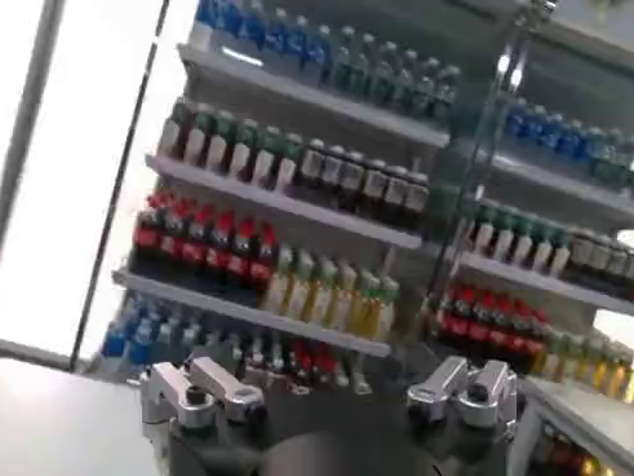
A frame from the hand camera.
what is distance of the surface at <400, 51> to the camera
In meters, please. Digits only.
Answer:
1.393
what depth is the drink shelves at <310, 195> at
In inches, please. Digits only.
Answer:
54.3
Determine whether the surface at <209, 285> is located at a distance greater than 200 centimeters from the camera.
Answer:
No
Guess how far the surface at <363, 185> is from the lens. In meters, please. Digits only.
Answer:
1.382
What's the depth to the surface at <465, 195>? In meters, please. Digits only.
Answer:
1.246
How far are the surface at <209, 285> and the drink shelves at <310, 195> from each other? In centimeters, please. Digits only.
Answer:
42.6
